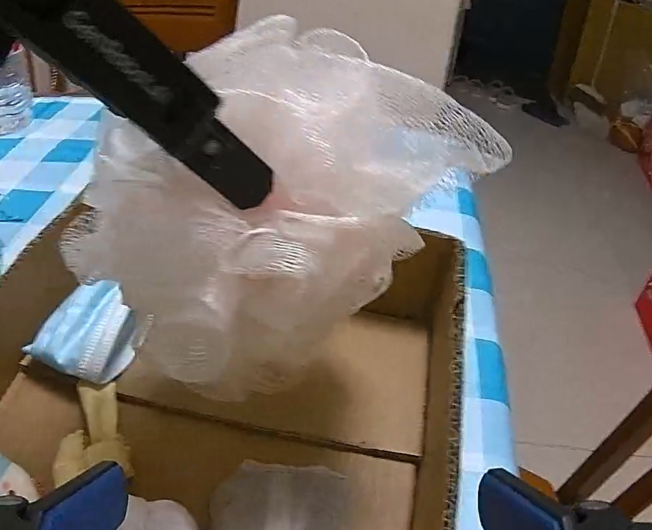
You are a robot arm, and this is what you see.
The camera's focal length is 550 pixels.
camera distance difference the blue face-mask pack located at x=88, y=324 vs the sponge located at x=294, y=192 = 123 millimeters
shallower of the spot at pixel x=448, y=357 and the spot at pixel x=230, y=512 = the spot at pixel x=230, y=512
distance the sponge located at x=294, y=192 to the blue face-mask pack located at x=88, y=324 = 186 millimeters
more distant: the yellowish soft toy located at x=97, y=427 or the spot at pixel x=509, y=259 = the spot at pixel x=509, y=259
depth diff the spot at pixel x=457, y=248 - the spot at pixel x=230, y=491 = 99 millimeters
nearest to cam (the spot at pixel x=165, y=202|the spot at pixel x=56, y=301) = the spot at pixel x=165, y=202
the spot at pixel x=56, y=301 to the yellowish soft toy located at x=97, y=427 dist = 110 millimeters
